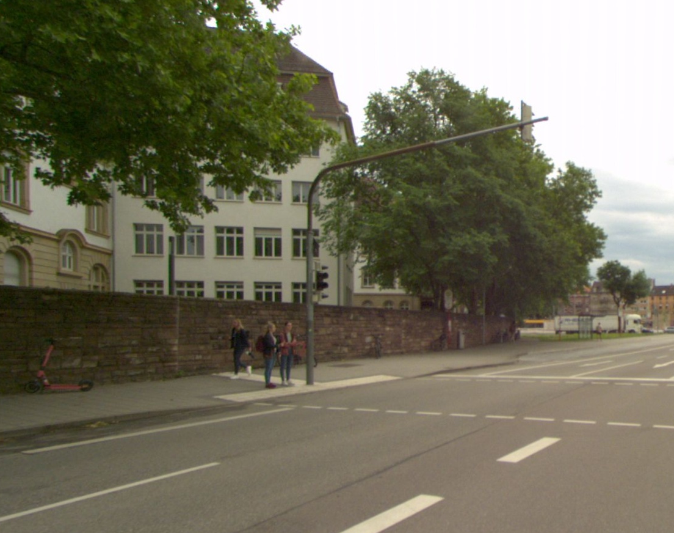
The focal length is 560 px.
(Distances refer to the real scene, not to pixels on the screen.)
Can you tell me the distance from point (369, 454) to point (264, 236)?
32.8m

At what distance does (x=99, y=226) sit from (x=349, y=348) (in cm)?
2124

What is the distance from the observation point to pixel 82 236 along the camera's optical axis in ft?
120

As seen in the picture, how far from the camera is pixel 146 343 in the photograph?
54.9 feet

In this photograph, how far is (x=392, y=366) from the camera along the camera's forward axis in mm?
21293

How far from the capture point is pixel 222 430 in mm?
10211

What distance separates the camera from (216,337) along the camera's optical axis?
18.5 m

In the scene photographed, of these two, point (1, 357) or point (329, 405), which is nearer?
point (329, 405)

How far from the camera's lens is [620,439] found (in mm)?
6953

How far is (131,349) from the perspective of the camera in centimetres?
1636

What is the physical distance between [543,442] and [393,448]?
211 cm

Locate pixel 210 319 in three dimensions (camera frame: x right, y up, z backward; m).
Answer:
(-3.37, -1.63, -18.39)

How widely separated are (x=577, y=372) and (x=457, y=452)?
1234 centimetres

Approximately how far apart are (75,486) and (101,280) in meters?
33.8

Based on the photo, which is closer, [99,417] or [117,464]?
[117,464]

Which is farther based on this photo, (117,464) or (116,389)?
(116,389)

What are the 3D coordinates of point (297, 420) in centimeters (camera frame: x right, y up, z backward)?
(-62, -288, -1088)

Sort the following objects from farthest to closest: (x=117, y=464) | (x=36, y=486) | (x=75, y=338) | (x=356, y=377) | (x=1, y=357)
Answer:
(x=356, y=377), (x=75, y=338), (x=1, y=357), (x=117, y=464), (x=36, y=486)

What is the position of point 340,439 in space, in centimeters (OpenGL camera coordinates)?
(11, -262, -861)

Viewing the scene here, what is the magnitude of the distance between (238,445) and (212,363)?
9794mm

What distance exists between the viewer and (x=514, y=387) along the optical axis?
46.2 feet

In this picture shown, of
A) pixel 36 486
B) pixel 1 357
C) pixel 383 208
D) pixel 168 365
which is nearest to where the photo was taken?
pixel 36 486

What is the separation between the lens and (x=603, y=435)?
7.33m
